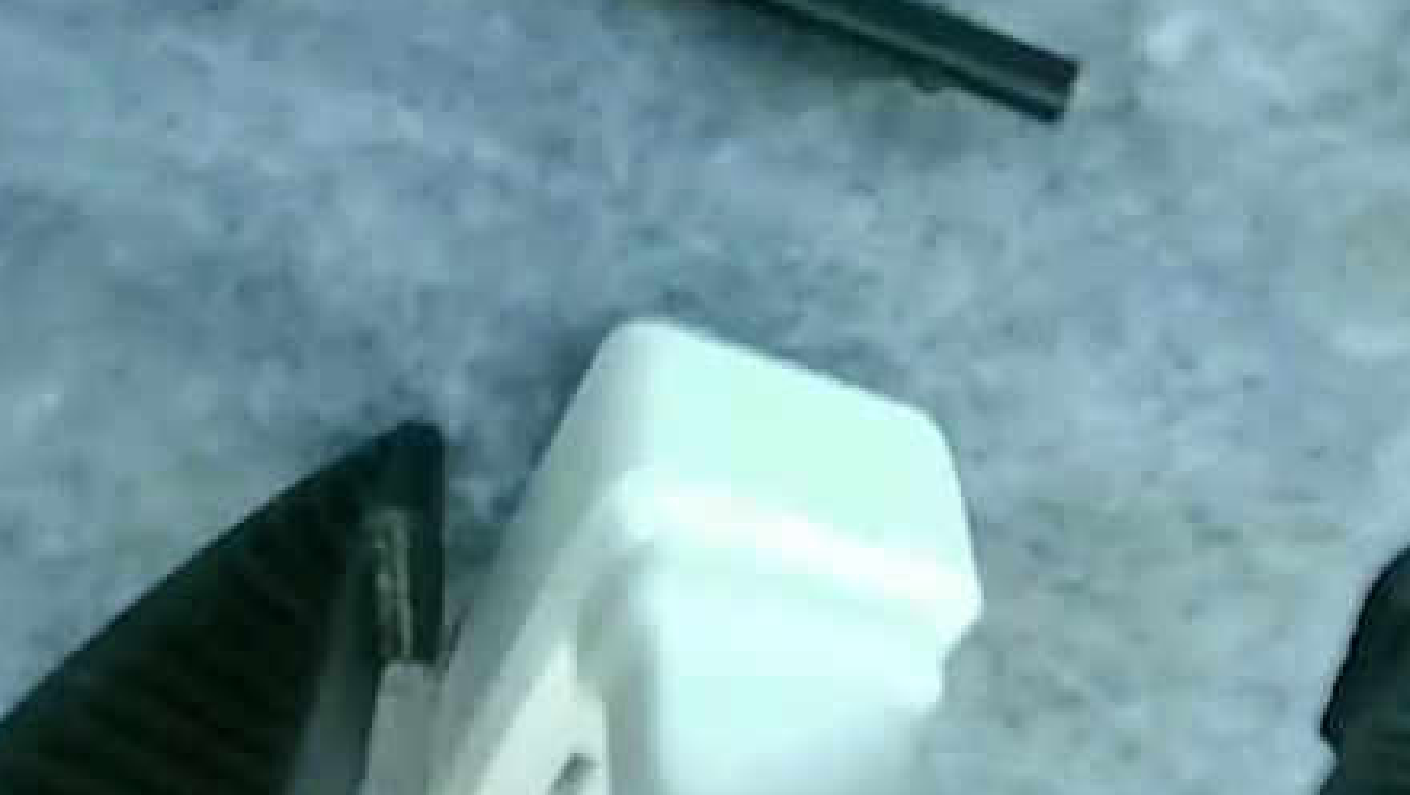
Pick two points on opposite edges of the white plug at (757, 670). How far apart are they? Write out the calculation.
True size ≈ 3.5 cm
Edge pixels: (493, 569), (921, 734)
Size in the image = √((921 − 493)² + (734 − 569)²) = 459 px
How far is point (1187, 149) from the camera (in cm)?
10.3
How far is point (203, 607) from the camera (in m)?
0.098
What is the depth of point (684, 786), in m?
0.087
